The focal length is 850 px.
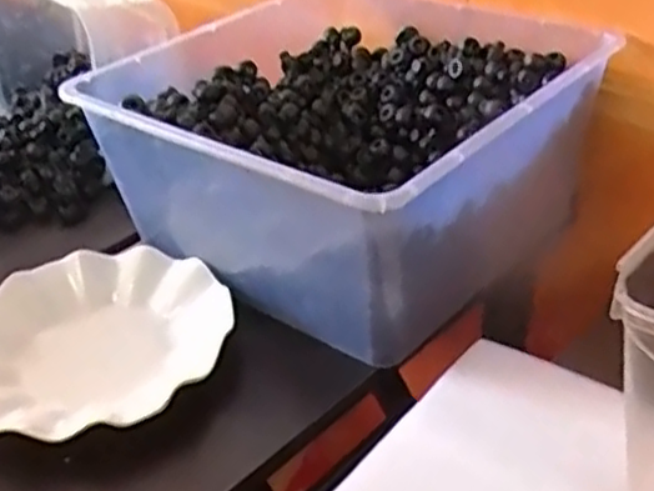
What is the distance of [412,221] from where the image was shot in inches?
19.29

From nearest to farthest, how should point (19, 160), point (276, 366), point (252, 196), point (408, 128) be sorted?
point (252, 196), point (276, 366), point (408, 128), point (19, 160)

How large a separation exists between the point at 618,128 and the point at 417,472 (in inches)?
13.17

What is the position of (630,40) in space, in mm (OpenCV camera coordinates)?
(222, -150, 616)

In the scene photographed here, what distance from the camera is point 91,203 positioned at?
0.737 metres

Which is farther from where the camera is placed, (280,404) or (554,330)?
(554,330)

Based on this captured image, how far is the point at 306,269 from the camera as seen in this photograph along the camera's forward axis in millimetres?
562

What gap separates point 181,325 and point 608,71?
0.363 meters

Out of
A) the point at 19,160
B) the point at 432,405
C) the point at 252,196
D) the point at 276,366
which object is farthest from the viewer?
the point at 19,160

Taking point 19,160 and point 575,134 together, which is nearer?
point 575,134

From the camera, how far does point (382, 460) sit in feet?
1.503

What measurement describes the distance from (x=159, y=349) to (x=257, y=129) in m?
0.179

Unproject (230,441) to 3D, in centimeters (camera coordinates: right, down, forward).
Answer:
(-6.5, 13.2, 57.4)

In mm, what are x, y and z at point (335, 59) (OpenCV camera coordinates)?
(7, -167, 768)

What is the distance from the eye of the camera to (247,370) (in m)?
0.581

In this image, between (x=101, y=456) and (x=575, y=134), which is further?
(x=575, y=134)

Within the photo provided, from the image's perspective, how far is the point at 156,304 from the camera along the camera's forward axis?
621 millimetres

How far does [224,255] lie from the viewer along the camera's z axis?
2.044 feet

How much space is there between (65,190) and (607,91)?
452mm

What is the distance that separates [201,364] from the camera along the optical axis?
1.881 ft

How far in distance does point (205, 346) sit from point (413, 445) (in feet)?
0.594

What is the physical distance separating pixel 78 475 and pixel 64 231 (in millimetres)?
259

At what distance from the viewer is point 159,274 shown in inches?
24.98
